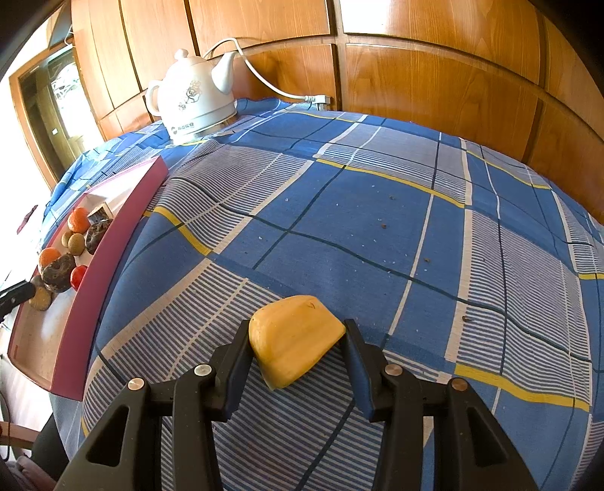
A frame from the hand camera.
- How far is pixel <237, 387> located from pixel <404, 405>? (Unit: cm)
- 6.1 centimetres
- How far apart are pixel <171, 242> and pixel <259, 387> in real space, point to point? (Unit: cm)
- 12.7 centimetres
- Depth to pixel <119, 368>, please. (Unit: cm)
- 9.5 centimetres
